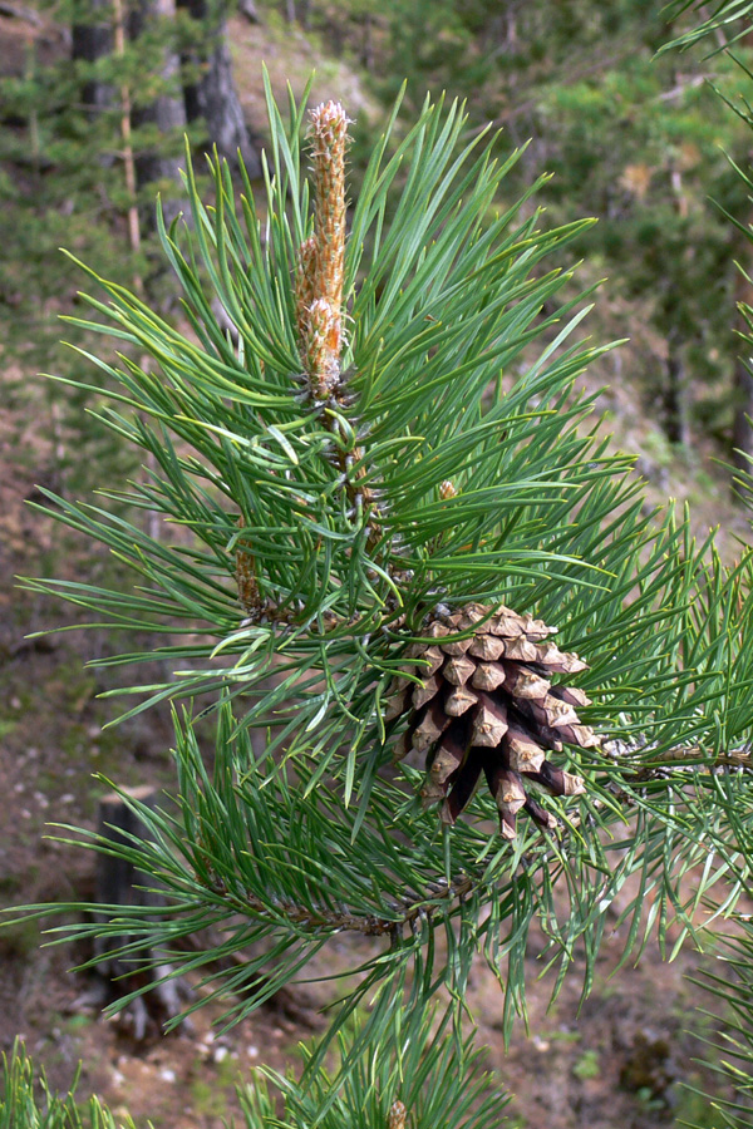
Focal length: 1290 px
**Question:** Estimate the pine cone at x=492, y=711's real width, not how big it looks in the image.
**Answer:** 52 mm

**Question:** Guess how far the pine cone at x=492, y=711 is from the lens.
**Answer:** 285 mm

